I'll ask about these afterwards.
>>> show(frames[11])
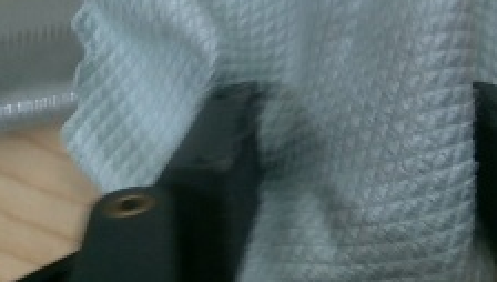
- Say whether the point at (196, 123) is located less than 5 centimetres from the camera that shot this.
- Nope.
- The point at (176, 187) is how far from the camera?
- 7.2 centimetres.
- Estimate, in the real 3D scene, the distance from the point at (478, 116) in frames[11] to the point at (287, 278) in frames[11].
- 4.4 centimetres.
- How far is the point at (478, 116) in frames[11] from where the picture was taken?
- 8.2 centimetres.
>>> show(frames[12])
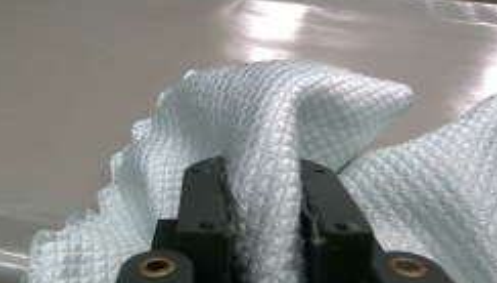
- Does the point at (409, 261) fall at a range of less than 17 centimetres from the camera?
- Yep.
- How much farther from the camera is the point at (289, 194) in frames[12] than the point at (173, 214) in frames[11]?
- 2.2 centimetres.
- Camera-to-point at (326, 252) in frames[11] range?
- 8.3 centimetres.
